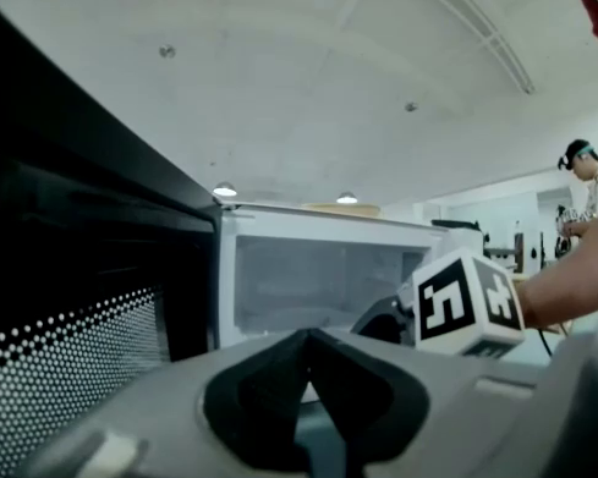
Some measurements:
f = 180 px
The distance from the camera to the spot at pixel 299,98 is 9ft.
The distance of the spot at pixel 175,106 from the spot at pixel 247,111 is about 4ft.
The camera is separated from the spot at pixel 175,106 by 8ft.
The estimated depth of the spot at pixel 247,111 from the camera is 9ft.
The camera is separated from the spot at pixel 325,115 by 10ft.
For the spot at pixel 389,237 versus the spot at pixel 235,139, the deeper object is the spot at pixel 235,139.
The picture puts the spot at pixel 380,98 at a depth of 8ft.
